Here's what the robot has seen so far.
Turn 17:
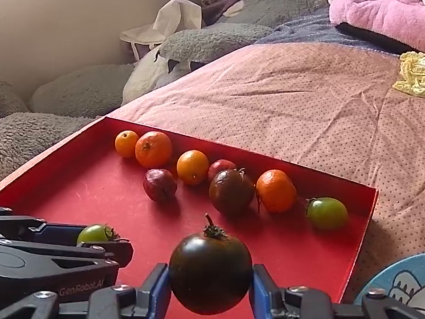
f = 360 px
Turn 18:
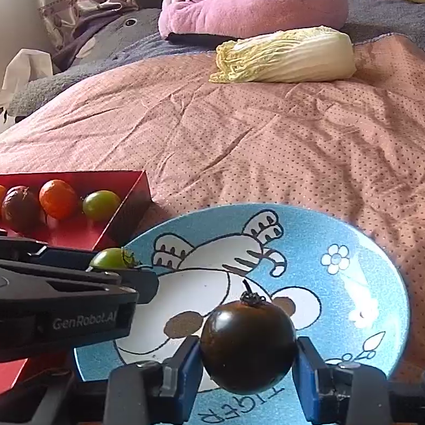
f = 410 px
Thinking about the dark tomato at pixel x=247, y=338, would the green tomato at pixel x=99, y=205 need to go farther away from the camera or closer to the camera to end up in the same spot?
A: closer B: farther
A
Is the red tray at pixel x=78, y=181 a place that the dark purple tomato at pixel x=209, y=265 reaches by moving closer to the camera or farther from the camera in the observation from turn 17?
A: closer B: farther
B
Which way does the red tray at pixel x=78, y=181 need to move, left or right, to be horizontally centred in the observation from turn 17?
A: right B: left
A
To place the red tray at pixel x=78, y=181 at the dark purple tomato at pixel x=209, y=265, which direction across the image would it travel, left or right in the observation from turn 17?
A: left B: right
B
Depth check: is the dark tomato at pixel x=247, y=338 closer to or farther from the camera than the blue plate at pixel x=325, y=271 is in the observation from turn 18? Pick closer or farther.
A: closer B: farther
A
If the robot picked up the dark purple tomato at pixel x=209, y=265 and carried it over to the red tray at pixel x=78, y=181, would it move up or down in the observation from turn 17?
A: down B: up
B
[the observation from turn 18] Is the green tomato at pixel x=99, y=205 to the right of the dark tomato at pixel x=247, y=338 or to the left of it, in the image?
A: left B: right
A
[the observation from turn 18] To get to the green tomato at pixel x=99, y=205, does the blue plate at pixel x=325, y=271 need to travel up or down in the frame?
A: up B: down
A
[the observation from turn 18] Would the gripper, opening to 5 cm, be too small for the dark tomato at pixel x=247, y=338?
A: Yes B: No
B
